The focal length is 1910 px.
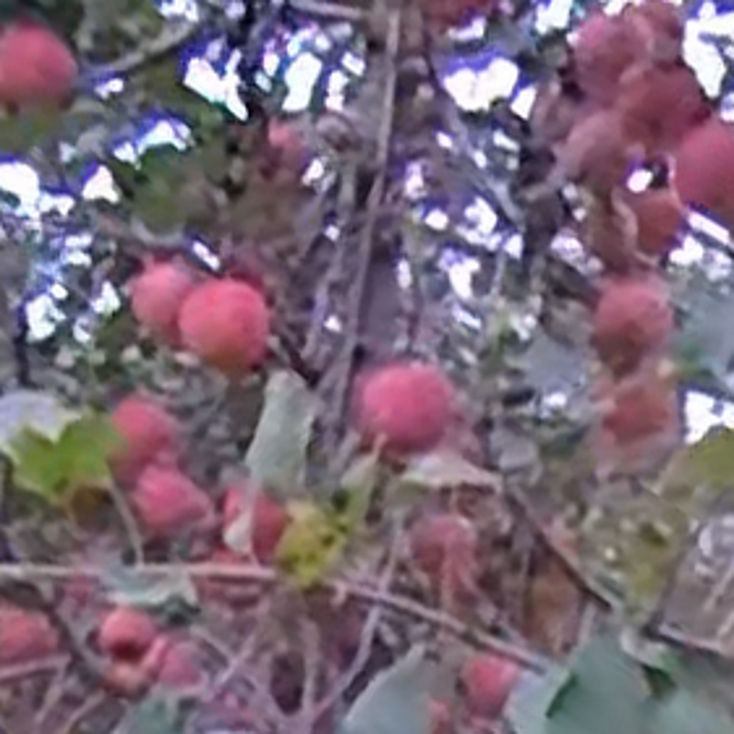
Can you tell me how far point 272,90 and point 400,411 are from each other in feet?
1.62

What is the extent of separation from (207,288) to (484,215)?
1.575 ft

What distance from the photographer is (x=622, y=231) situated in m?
2.16

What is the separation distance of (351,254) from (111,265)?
0.79 metres

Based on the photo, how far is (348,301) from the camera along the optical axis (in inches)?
87.53

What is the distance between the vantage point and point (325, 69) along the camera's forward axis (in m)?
2.17

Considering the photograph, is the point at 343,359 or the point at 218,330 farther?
the point at 343,359

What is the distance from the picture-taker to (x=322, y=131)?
220.4cm

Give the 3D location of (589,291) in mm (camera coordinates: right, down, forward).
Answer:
(257, -88, 2207)

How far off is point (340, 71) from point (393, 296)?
26.9 cm

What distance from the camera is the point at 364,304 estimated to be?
2229 mm

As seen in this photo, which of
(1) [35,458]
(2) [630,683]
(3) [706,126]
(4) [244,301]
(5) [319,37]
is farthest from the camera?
(5) [319,37]

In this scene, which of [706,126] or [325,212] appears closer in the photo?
[706,126]

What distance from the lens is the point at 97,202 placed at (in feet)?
8.98

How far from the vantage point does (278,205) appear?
2208 mm

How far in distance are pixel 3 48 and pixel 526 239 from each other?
2.062 ft

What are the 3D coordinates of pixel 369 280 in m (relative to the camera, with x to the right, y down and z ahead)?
(0.003, -0.100, 2.216)

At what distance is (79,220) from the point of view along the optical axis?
2766 millimetres

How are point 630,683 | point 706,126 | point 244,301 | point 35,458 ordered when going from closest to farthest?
point 630,683 < point 35,458 < point 706,126 < point 244,301

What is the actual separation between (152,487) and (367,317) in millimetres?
318

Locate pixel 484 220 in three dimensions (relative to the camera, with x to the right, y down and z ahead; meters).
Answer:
(0.138, -0.172, 2.233)

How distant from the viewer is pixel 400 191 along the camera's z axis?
222.5 centimetres
